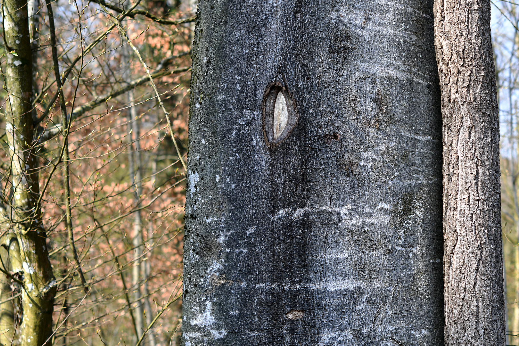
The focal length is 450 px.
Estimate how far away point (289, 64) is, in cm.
103.8
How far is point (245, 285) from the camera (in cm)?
99.9
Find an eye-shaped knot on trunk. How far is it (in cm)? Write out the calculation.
Pixel: (278, 114)
Opposite edges: (277, 145), (279, 82)
Span in the image = sqrt((279 - 277)**2 + (145 - 82)**2) = 63 px
Physical span ~ 14.5 cm
Distance from the camera = focal length * physical span / span in the image = 450 * 14.5 / 63 = 103.6 cm
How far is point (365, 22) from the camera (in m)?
1.06
